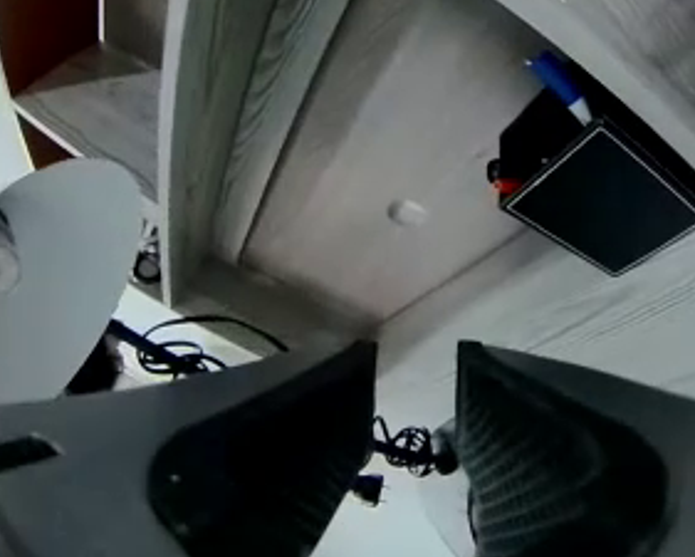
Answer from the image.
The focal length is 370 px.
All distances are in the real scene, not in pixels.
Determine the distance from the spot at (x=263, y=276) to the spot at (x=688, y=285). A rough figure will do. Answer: I get 64 centimetres.
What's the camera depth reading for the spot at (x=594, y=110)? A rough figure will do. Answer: Roughly 19 centimetres from the viewpoint.
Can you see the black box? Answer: Yes
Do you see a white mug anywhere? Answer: No
